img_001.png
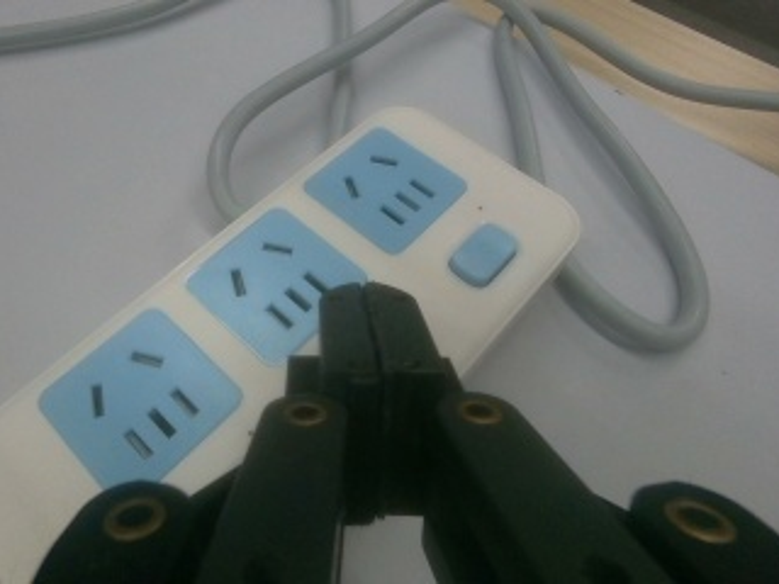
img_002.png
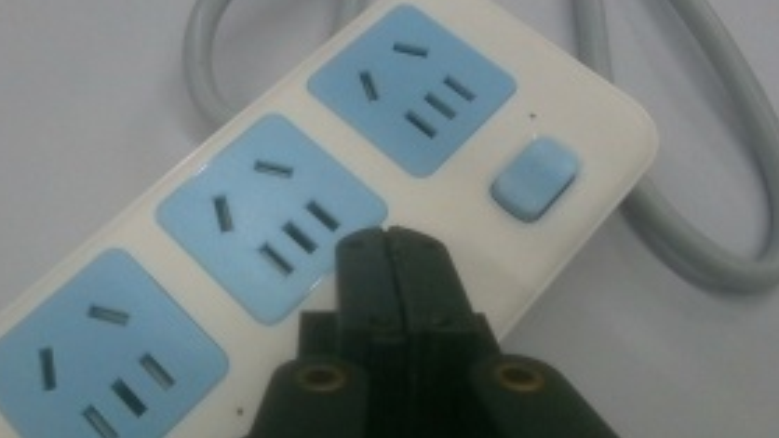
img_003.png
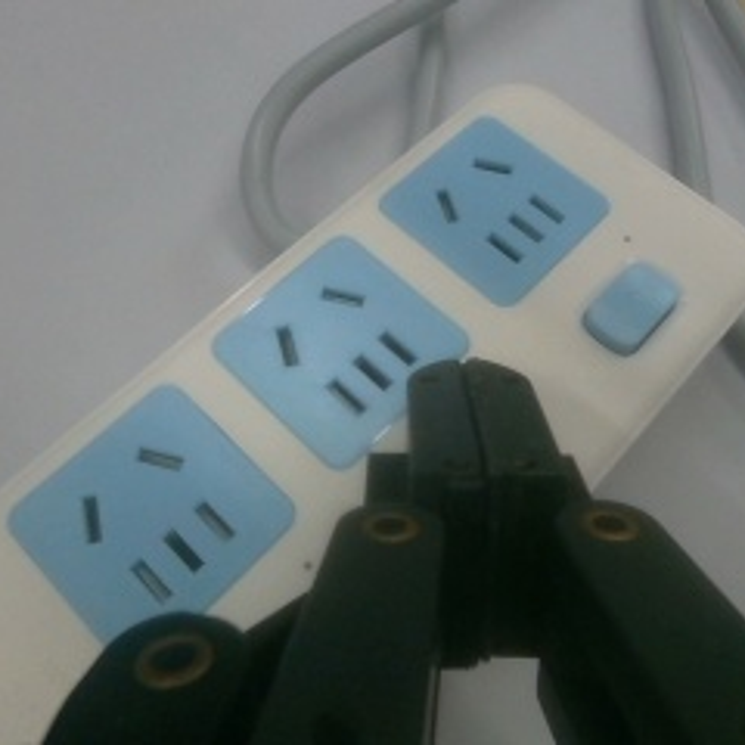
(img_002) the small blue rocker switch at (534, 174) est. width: 1.2 cm
